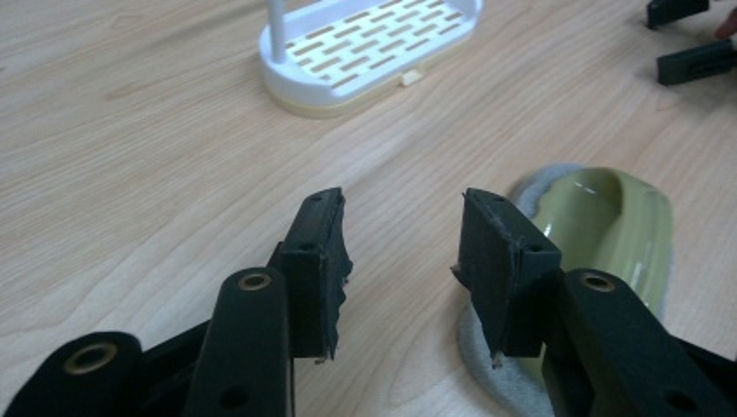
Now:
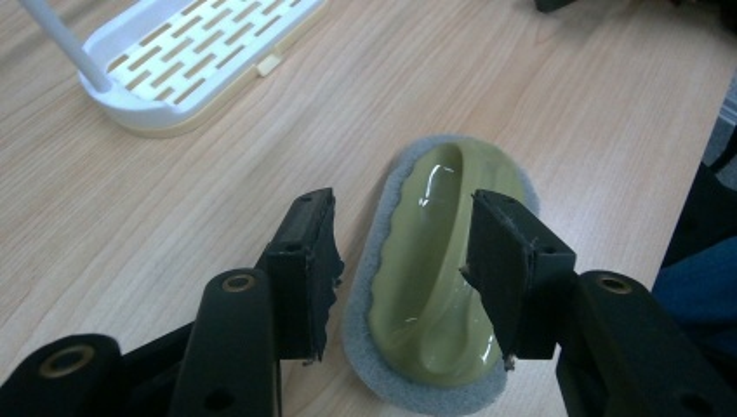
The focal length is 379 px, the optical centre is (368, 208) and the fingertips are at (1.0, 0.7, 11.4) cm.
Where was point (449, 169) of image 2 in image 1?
[591, 190]
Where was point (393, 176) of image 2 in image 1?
[529, 190]
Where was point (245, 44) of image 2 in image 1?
[397, 55]
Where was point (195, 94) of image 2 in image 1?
[348, 85]
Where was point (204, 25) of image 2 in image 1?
[362, 33]
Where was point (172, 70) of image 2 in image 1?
[331, 62]
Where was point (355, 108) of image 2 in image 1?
[485, 130]
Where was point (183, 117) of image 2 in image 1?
[335, 101]
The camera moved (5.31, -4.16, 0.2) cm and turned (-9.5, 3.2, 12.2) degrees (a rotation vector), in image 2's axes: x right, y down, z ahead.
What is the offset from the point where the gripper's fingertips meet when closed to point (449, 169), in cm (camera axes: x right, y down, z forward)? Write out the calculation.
Match in image 1: (591, 190)
Lens distortion: small
With the camera's turn undone = (591, 190) rotated by (9.5, -3.2, -12.2) degrees = (555, 83)
Disparity in x = 555 - 449 = 106 px
Pixels from centre = 555 - 368 = 187 px
Depth = (focal length * move right - pixels from centre * move ahead) / disparity = (379 * 5.31 - 187 * 0.2) / 106 = (2012.49 - 37.4) / 106 = 1975.09 / 106 = 18.6 cm
Right of the camera = (x - centre x) * depth / focal length = (449 - 368) * 18.6 / 379 = 4.0 cm
Down from the camera = (y - centre y) * depth / focal length = (169 - 208) * 18.6 / 379 = -1.9 cm
From the fingertips = (right, down, depth) - fingertips = (4.0, -1.9, 18.6) - (1.0, 0.7, 11.4) = (3.0, -2.6, 7.2) cm
If I closed now, would that point be between the fingertips? no
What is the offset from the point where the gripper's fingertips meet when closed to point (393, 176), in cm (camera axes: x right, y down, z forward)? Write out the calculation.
Match in image 1: (529, 190)
Lens distortion: small
With the camera's turn undone = (529, 190) rotated by (9.5, -3.2, -12.2) degrees = (495, 95)
Disparity in x = 495 - 393 = 102 px
Pixels from centre = 495 - 368 = 127 px
Depth = (focal length * move right - pixels from centre * move ahead) / disparity = (379 * 5.31 - 127 * 0.2) / 102 = (2012.49 - 25.4) / 102 = 1987.09 / 102 = 19.5 cm
Right of the camera = (x - centre x) * depth / focal length = (393 - 368) * 19.5 / 379 = 1.3 cm
Down from the camera = (y - centre y) * depth / focal length = (176 - 208) * 19.5 / 379 = -1.6 cm
From the fingertips = (right, down, depth) - fingertips = (1.3, -1.6, 19.5) - (1.0, 0.7, 11.4) = (0.3, -2.3, 8.1) cm
If I closed now, would that point be between the fingertips? no
